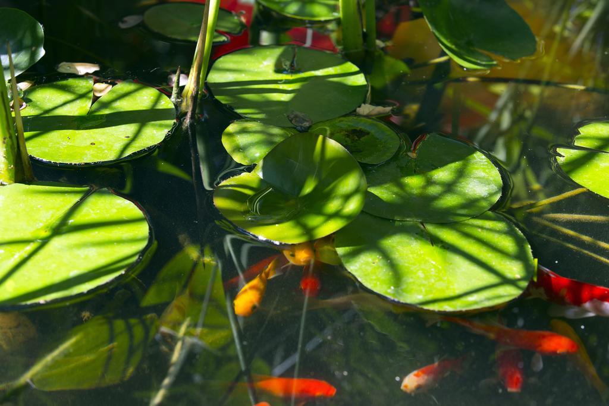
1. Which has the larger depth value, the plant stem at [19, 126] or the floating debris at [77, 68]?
the floating debris
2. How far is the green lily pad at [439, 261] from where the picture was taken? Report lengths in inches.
approximately 29.9 in
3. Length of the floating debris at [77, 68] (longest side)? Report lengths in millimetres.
approximately 47 mm
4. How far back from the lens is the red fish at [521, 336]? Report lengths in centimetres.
approximately 73.9 cm
